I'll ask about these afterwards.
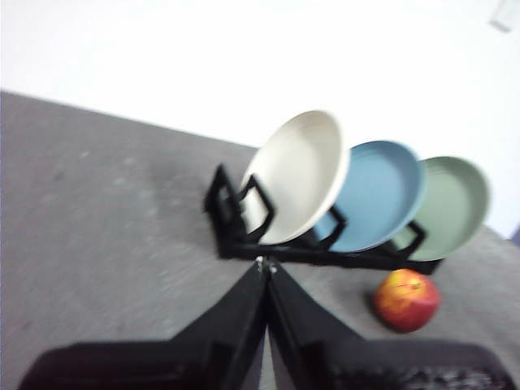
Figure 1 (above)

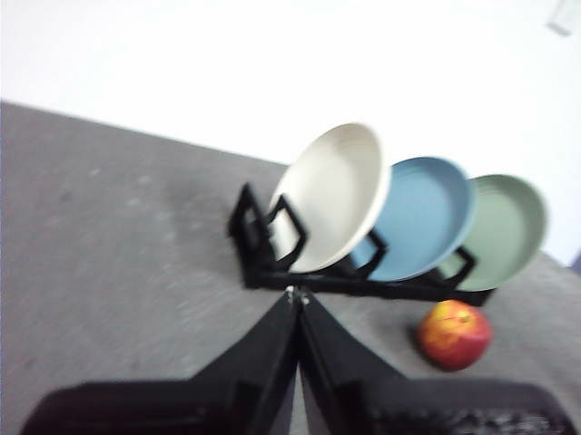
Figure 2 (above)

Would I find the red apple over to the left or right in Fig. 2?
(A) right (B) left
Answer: A
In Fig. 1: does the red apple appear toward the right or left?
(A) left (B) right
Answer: B
